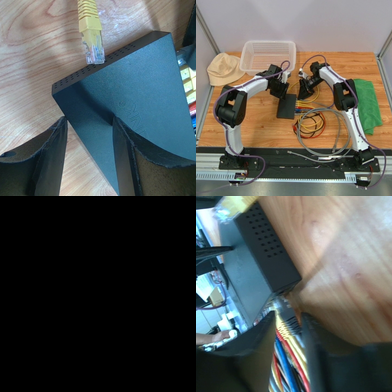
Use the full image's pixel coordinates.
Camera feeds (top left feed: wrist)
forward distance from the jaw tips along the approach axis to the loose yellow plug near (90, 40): 2.0 cm.
